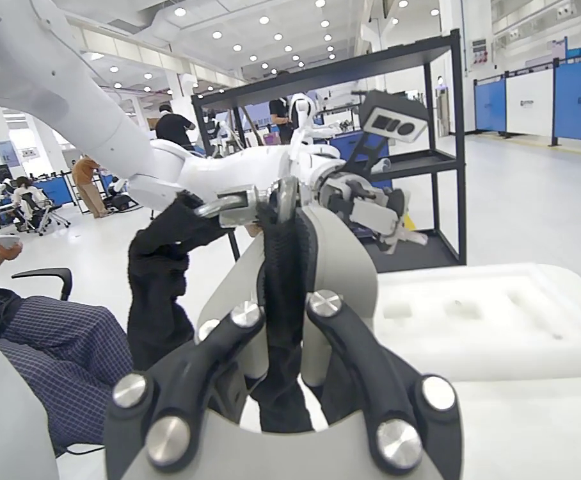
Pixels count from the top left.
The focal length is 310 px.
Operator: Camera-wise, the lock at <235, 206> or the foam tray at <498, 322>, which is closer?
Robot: The lock.
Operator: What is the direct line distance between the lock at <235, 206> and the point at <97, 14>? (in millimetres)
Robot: Approximately 7729 millimetres.
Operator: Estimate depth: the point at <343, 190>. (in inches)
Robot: Approximately 12.2 inches.
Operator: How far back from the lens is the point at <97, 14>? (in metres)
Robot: Approximately 5.453 metres.
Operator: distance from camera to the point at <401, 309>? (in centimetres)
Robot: Approximately 47.3 centimetres.
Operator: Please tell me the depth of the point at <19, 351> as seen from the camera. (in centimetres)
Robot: Approximately 77.0 centimetres.
